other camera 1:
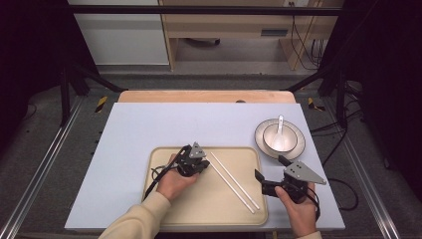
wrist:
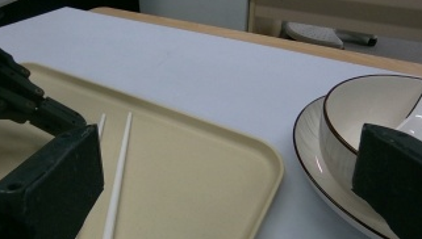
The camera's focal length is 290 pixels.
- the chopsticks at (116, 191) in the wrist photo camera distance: 21.5cm
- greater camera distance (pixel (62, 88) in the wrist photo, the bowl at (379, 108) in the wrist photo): Pixel (62, 88) in the wrist photo
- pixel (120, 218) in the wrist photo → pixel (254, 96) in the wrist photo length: 19.7cm
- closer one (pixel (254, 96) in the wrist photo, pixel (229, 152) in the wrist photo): Pixel (229, 152) in the wrist photo
